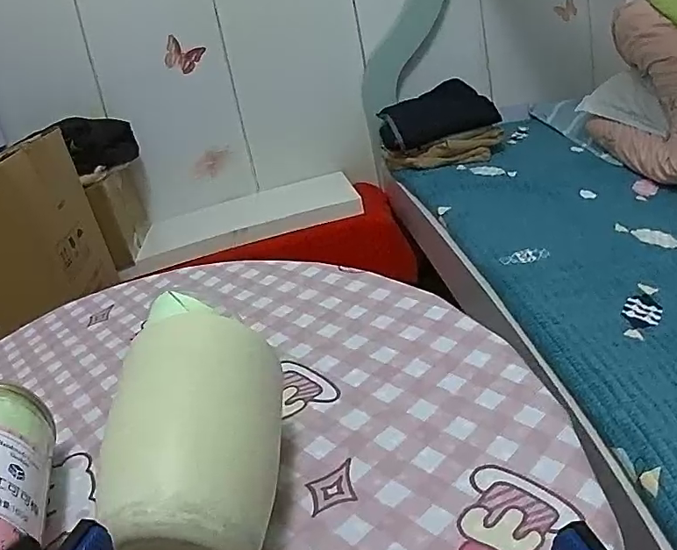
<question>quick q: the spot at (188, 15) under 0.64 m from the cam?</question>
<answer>No</answer>
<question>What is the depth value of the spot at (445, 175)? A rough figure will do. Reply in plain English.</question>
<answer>The spot at (445, 175) lies at roughly 1.4 m from the camera.</answer>
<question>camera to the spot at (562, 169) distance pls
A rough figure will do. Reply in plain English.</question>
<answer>The spot at (562, 169) appears at a camera distance of 1.3 m.</answer>
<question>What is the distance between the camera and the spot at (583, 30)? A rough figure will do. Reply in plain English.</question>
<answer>Judging by eye, the spot at (583, 30) is 1.6 m from the camera.</answer>
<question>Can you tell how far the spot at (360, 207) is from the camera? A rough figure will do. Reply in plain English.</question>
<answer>The spot at (360, 207) sits 1.4 m from the camera.</answer>
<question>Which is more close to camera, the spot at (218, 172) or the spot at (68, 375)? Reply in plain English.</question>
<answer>Of the spot at (68, 375) and the spot at (218, 172), the one nearer the lens is the spot at (68, 375).</answer>
